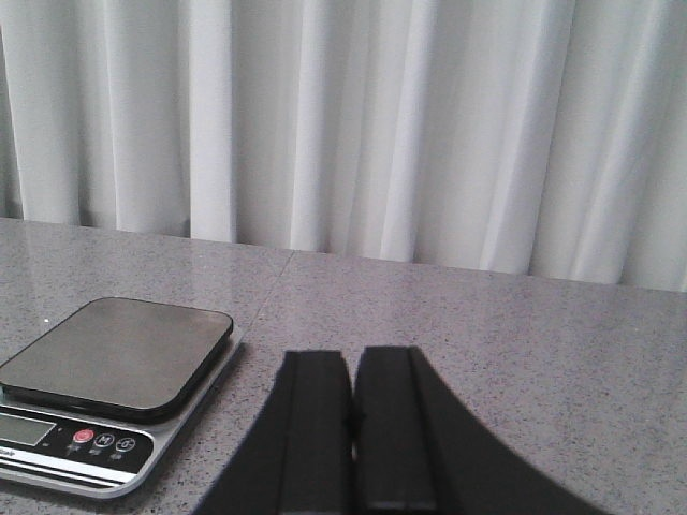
Question: Next, the distance between the point at [523, 358] and the point at [116, 191]. Report lengths in cm.
Answer: 59.1 centimeters

Question: How far apart are the point at [598, 405] and the point at [324, 475] in real space, point to point? Report lengths in cm.
Answer: 45.6 centimeters

Question: distance from camera to the point at [178, 469]? Report lengths in cm.
Answer: 35.3 centimeters

Question: what depth is the point at [370, 392] at
Report lengths in cm.
Answer: 9.5 centimeters

